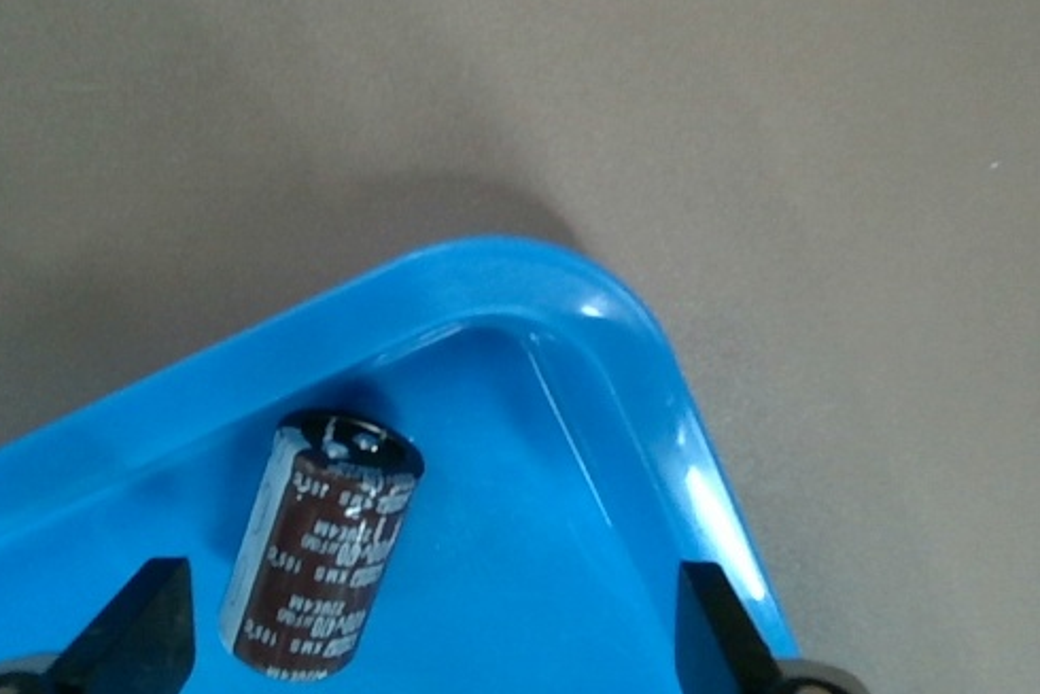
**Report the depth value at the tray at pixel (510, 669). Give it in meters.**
Around 0.195 m.

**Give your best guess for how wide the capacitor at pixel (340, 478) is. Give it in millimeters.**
Around 27 mm.

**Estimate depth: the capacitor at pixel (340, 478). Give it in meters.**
Around 0.148 m.

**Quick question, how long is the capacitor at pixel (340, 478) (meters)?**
Around 0.051 m.

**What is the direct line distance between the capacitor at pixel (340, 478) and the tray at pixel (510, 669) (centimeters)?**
Around 7.9 cm.

